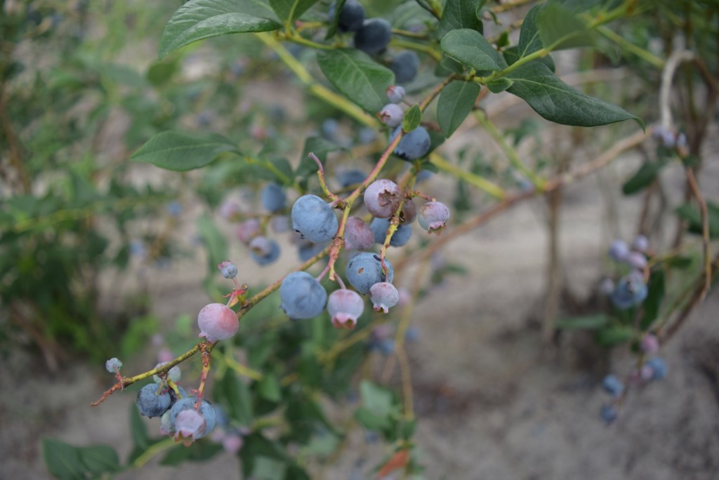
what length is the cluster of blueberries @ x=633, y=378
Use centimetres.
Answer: 5.4 centimetres.
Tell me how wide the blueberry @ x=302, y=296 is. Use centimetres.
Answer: 1.5 centimetres.
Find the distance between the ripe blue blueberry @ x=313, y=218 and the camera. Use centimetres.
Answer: 22.3 centimetres.
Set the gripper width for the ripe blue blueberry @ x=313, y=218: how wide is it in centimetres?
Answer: 1.6 centimetres.
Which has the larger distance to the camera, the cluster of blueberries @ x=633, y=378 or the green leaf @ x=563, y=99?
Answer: The cluster of blueberries.
